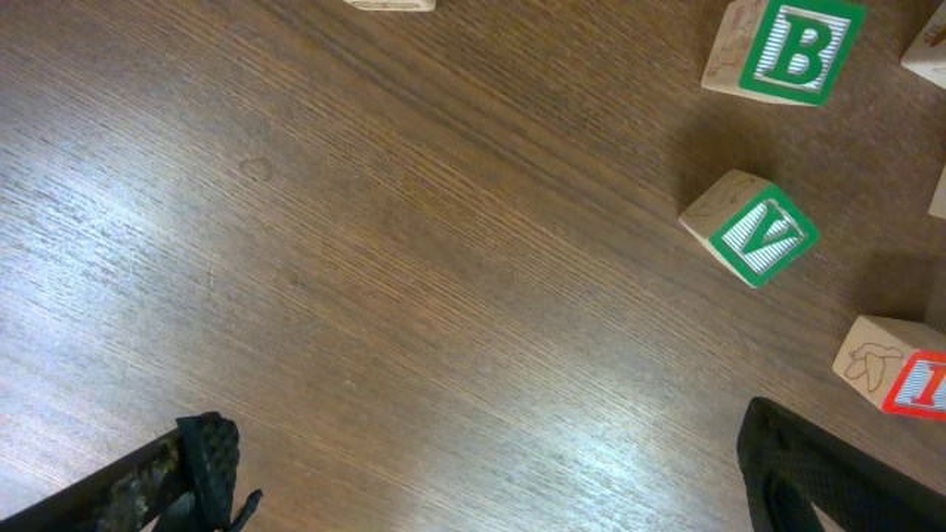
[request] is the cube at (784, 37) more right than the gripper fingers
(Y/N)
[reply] Y.
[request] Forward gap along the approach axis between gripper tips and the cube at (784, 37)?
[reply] About 0.096m.
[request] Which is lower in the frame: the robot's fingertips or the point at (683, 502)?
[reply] The point at (683, 502).
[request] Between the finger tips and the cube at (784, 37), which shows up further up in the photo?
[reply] The cube at (784, 37).
